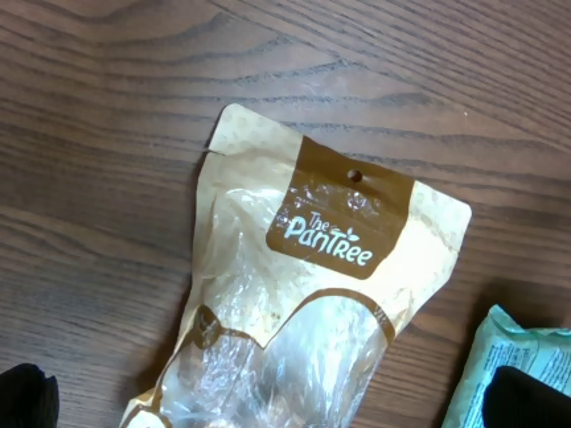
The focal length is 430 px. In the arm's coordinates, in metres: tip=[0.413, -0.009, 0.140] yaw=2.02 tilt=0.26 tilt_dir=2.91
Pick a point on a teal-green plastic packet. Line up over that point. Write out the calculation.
Teal-green plastic packet: pixel (549, 352)
Where the gripper would land: (213, 247)
Offset right in the picture ≈ 0.198 m
Offset up in the picture ≈ -0.071 m
Picture right, in the arm's axes = (cos(yaw), sin(yaw)) = (cos(2.02), sin(2.02)) = (-0.434, 0.901)
Picture up, in the arm's axes = (-sin(yaw), cos(yaw)) = (-0.901, -0.434)
Move = offset right · picture right + offset up · picture up = 0.198 · (-0.434, 0.901) + (-0.071) · (-0.901, -0.434) = (-0.022, 0.209) m
Target = tip + move = (0.413, -0.009) + (-0.022, 0.209) = (0.391, 0.200) m
Length of the move = √((-0.022)² + 0.209²) = 0.210 m
Lined up to begin with (within 0.02 m)? 0.210 ≥ 0.02, so no
